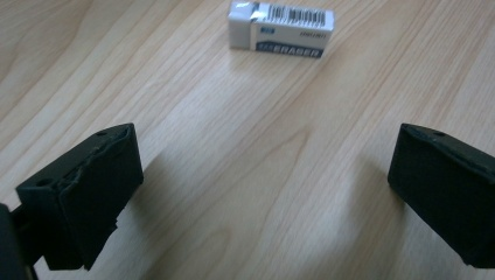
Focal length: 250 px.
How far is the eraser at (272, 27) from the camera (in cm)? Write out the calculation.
Actual size ≈ 4.2 cm
Edges: (228, 23), (330, 34)
Apparent size = √((330 - 228)² + (34 - 23)²) = 103 px
Distance from the camera = focal length · actual size / apparent size = 250 · 4.2 / 103 = 10.2 cm
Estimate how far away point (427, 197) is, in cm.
7.1
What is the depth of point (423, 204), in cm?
7.3
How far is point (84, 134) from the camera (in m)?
0.101
